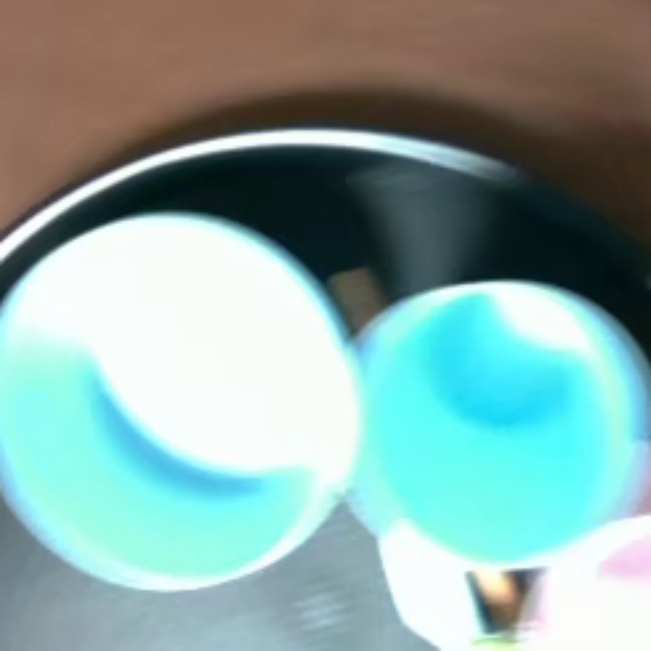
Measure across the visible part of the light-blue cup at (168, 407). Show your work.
True size ≈ 12.2 cm
Edge pixels: (168, 216), (168, 588)
Size in the image = 588 − 216 = 372 px
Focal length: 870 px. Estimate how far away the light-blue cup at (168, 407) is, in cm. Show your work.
Distance = focal length × true size / size in the image = 870 × 12.2 / 372 = 28.5 cm
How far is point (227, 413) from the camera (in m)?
0.316
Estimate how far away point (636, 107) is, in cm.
29.7
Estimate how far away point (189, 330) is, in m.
0.312
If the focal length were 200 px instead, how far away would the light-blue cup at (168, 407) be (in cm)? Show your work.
Distance = focal length × true size / size in the image = 200 × 12.2 / 372 = 6.6 cm
